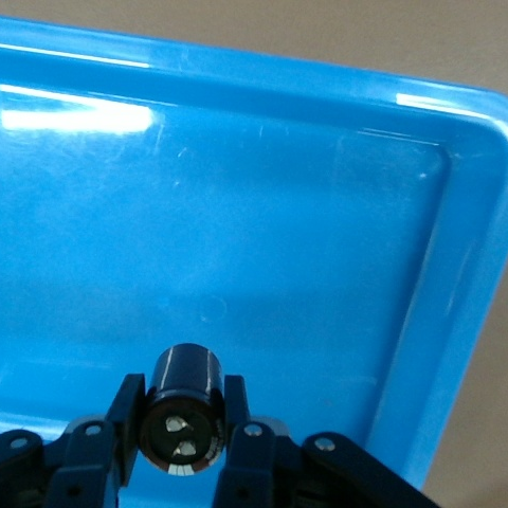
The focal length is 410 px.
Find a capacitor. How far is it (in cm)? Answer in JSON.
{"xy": [182, 425], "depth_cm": 13.5}
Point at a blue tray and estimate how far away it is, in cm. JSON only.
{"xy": [93, 200], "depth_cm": 22.6}
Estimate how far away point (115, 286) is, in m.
0.24
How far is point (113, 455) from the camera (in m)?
0.11
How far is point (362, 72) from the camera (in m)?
0.18
